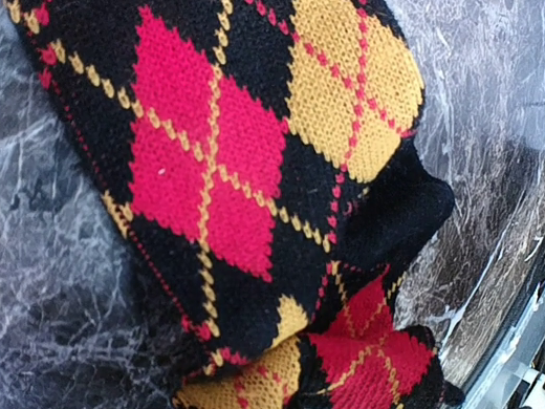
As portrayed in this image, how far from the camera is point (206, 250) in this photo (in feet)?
0.23

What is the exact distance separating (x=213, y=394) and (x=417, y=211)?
2.89 inches

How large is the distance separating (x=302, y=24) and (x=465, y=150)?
102 millimetres

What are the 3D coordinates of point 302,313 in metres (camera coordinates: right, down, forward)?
(0.007, 0.026, 0.084)

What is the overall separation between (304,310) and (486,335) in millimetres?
240

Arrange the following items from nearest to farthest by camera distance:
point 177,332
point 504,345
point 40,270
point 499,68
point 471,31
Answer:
1. point 40,270
2. point 177,332
3. point 471,31
4. point 499,68
5. point 504,345

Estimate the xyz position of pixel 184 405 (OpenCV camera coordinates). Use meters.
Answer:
(-0.019, 0.046, 0.071)

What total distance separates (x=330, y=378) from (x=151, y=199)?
0.194 feet

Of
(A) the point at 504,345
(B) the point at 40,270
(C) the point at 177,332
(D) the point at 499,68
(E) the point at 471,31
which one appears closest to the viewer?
(B) the point at 40,270

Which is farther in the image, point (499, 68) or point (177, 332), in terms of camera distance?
point (499, 68)

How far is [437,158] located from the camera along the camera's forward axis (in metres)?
0.12

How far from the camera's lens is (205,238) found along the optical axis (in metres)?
0.07

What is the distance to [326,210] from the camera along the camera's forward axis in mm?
84

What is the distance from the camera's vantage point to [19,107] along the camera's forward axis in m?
0.05

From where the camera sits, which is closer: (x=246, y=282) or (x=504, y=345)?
(x=246, y=282)

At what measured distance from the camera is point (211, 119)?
0.07 m

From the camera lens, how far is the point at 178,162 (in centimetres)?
6.4

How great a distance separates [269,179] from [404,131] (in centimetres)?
3.6

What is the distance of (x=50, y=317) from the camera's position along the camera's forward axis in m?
0.06

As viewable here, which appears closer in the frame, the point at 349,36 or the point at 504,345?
the point at 349,36

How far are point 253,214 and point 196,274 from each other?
17mm

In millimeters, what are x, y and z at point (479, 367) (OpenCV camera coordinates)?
(187, 142, 262)

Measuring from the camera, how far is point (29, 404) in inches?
2.39
